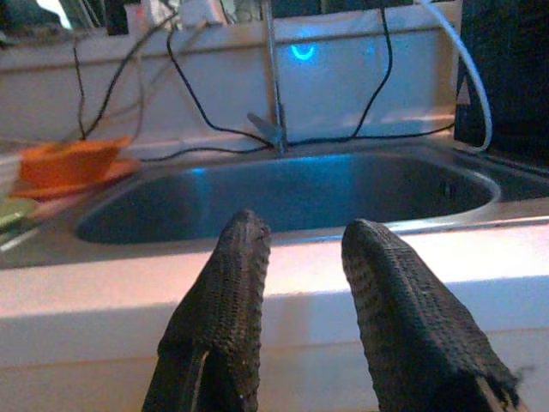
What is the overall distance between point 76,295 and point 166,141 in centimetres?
52.2

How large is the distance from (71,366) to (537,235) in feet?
1.015

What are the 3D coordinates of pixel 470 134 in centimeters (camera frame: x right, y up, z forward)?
(29.9, 11.5, 52.6)

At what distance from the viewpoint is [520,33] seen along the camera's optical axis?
40.1cm

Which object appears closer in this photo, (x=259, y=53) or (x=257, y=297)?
(x=257, y=297)

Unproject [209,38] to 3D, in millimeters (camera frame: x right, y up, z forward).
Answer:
(-119, 303, 607)

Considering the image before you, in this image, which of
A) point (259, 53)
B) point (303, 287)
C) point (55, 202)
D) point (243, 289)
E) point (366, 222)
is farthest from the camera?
point (259, 53)

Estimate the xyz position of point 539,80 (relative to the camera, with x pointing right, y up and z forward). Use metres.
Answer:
(0.300, 0.148, 0.389)

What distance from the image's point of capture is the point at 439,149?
529 mm

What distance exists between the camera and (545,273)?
18.6 centimetres

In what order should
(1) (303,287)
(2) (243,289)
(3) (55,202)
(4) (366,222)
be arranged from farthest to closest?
(3) (55,202), (1) (303,287), (4) (366,222), (2) (243,289)

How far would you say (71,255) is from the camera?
28.1 cm

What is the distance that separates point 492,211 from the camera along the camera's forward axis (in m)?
0.286

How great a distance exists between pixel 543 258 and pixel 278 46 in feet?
1.766

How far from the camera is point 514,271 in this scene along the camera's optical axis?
0.191 metres

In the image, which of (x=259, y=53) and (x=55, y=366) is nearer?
(x=55, y=366)

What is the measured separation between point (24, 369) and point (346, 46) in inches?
24.60

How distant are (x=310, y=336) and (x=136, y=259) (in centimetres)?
14.4

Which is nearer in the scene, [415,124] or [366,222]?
[366,222]

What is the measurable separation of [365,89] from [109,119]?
49.8 centimetres

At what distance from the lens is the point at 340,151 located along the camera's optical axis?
2.009ft

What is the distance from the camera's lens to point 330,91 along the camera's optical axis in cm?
64.7

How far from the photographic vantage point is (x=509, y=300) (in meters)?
0.190
